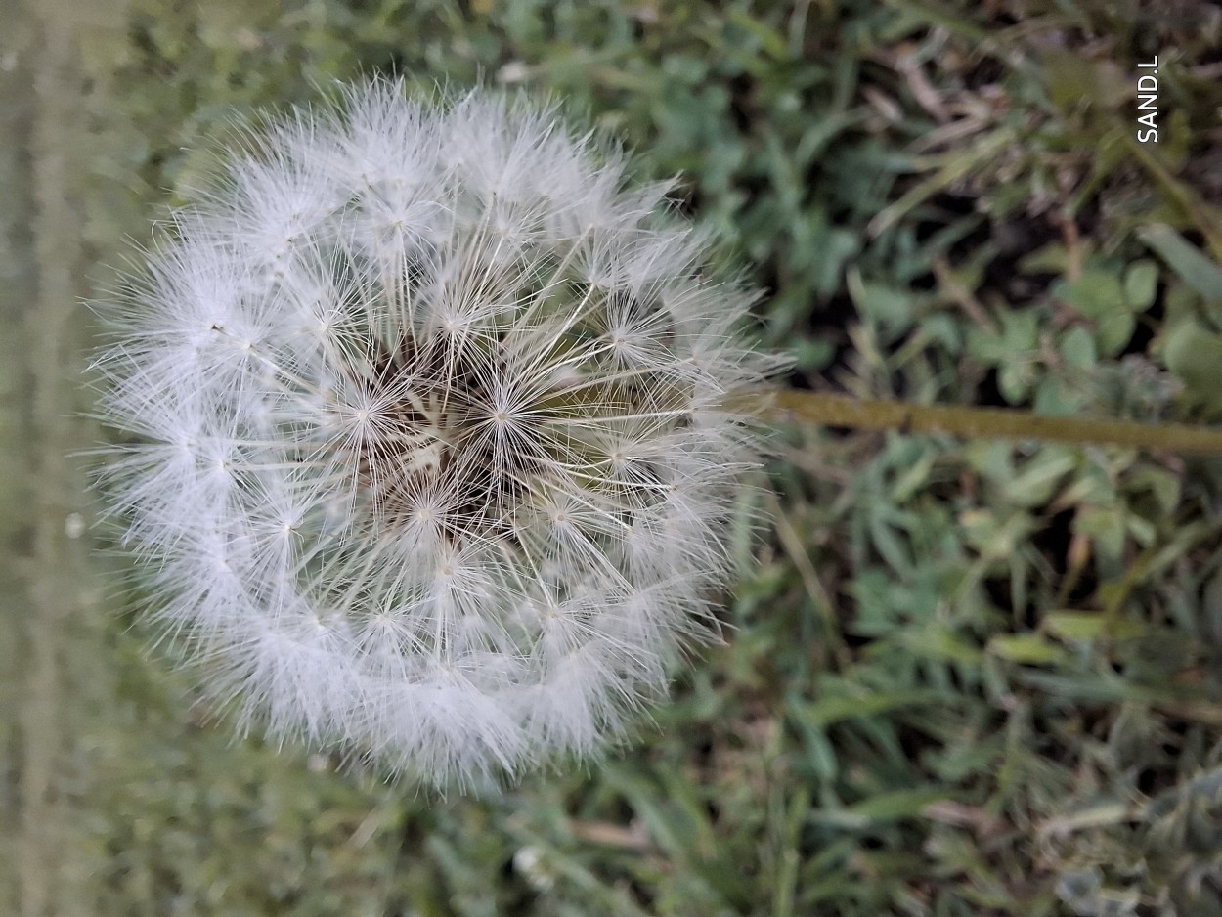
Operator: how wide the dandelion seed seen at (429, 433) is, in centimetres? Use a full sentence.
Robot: The physical width of the dandelion seed seen at (429, 433) comes out to 4.8cm.
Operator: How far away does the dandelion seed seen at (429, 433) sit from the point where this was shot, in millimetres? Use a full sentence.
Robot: The estimated depth of the dandelion seed seen at (429, 433) from the camera is 83mm.
